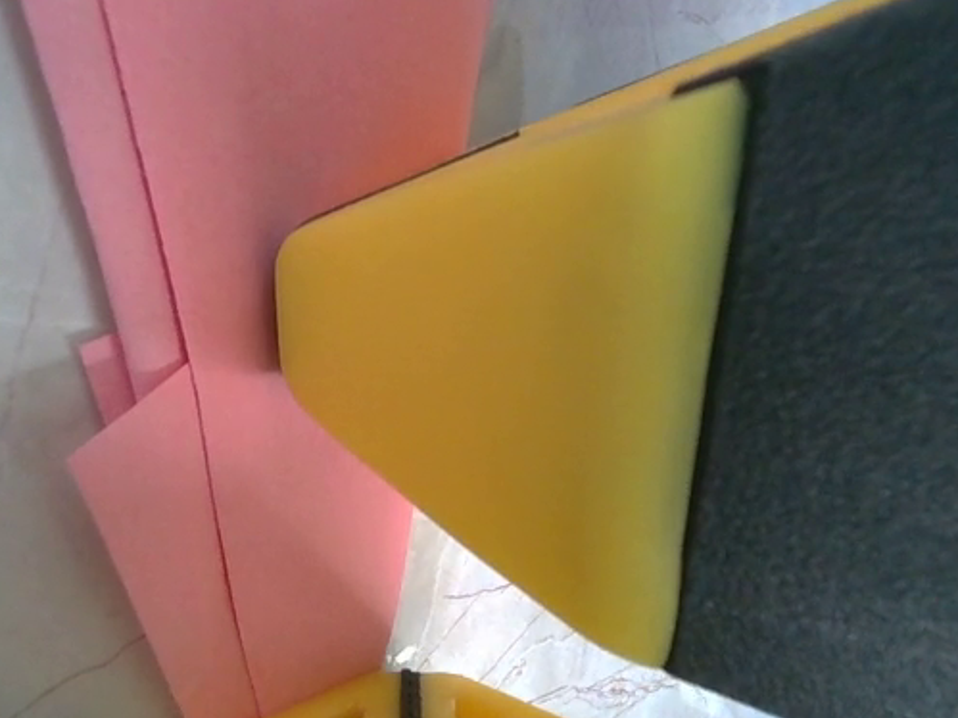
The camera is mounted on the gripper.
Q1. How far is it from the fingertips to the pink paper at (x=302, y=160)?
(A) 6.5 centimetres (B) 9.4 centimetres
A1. A

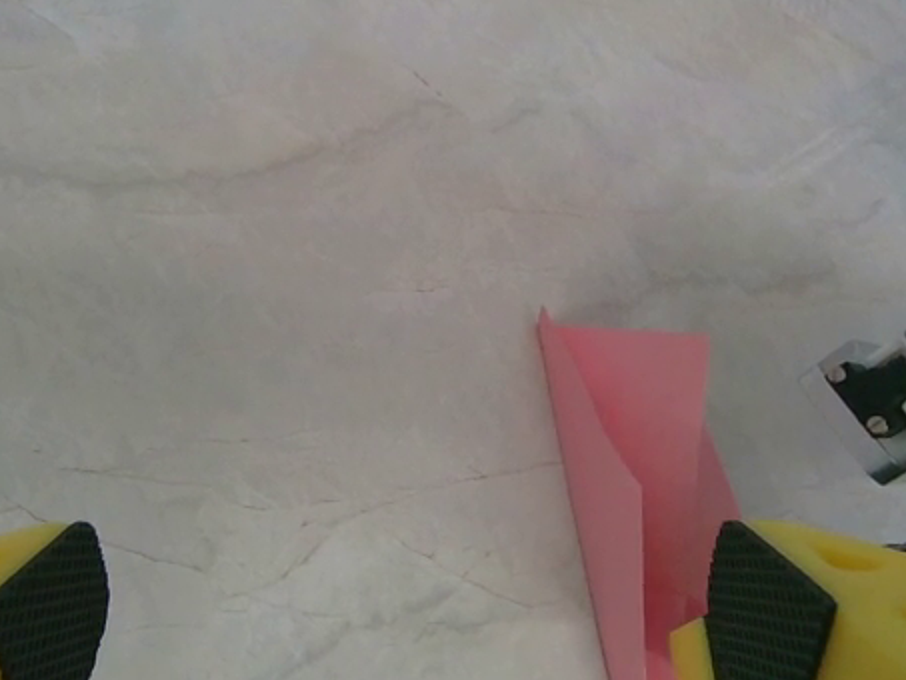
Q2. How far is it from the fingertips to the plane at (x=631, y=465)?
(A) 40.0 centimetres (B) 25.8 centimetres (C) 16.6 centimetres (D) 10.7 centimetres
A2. B

